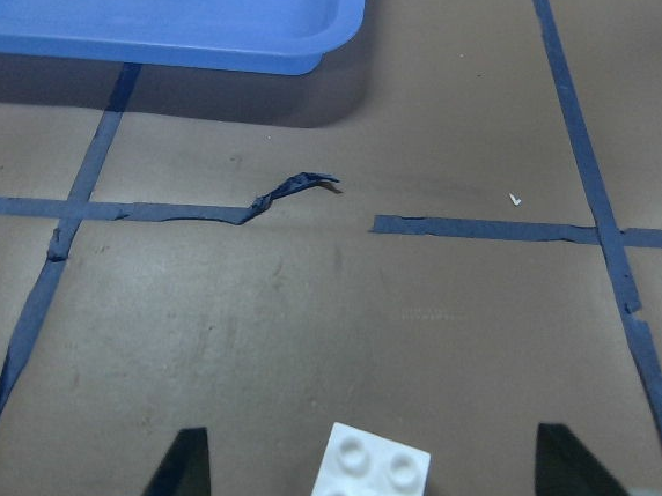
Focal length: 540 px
**Question:** What's the forward offset of the tray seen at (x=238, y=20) from the fingertips along the tool axis (centimetres)? Number only.
**Answer:** 18.0

**Question:** In the left-right direction, how far is the tray from the fingers (centimetres)? Number only. Use signs: + is right.
**Answer:** -6.8

**Question:** How far is the tray from the tool's pointing line, up or down, in the wrist camera image (centimetres)? Number only. Count down as positive.
**Answer:** -17.9

